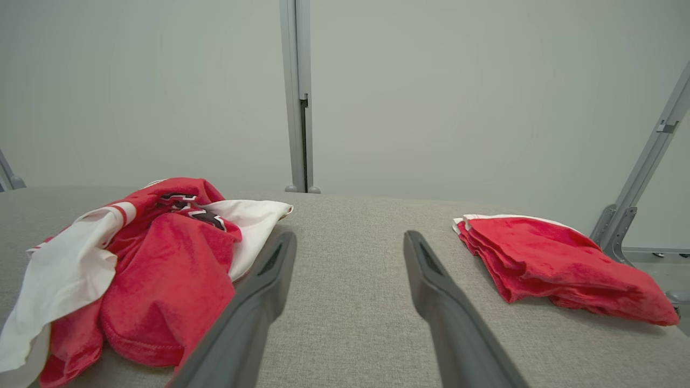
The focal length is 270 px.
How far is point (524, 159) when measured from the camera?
764 mm

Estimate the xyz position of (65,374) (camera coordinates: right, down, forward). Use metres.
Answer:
(-0.178, 0.102, 0.158)

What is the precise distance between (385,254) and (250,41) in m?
0.659

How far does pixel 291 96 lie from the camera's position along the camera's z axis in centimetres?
71.4

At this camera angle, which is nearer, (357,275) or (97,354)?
(97,354)

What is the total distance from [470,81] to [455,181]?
27.3 centimetres

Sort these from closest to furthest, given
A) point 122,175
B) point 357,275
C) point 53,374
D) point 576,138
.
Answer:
point 53,374
point 357,275
point 576,138
point 122,175

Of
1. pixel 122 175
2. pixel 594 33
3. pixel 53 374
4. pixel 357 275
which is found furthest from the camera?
pixel 122 175

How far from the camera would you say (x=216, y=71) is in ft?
2.273

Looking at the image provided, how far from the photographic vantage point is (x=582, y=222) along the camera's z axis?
2.778 ft

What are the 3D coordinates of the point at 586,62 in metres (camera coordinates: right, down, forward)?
(0.619, -0.388, 0.648)

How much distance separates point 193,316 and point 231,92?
709 millimetres

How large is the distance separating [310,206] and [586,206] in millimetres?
911

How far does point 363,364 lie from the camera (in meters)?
0.198

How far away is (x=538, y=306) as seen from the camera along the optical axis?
0.838ft

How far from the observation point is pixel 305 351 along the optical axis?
0.204 metres

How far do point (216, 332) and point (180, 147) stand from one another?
89.0cm

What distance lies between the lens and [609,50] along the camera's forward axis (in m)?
0.632

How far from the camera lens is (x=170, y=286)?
17.9 cm

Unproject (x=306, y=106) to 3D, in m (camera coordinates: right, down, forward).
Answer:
(-0.106, -0.298, 0.730)

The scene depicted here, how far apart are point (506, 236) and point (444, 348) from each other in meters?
0.291

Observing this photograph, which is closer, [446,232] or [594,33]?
[446,232]

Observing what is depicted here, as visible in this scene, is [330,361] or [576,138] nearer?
[330,361]
